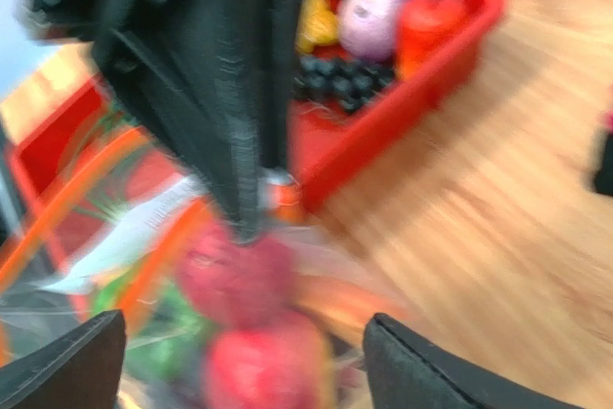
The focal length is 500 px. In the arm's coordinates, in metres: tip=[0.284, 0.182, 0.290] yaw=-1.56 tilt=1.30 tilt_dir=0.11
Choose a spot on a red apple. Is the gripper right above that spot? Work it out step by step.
Red apple: at (270, 362)
Where the gripper would land: (308, 379)
Error right in the picture ≈ -0.014 m
Error up in the picture ≈ 0.007 m
Picture right, in the arm's axes = (cos(yaw), sin(yaw)) = (cos(-1.56), sin(-1.56)) = (0.011, -1.000)
Picture up, in the arm's axes = (-sin(yaw), cos(yaw)) = (1.000, 0.011)
Move = error right · picture right + error up · picture up = -0.014 · (0.011, -1.000) + 0.007 · (1.000, 0.011) = (0.007, 0.014) m
Goal = tip + move = (0.284, 0.182) + (0.007, 0.014) = (0.291, 0.196) m
Length of the move = √(0.007² + 0.014²) = 0.016 m
Lined up (within 0.02 m)? 0.016 < 0.02, so yes
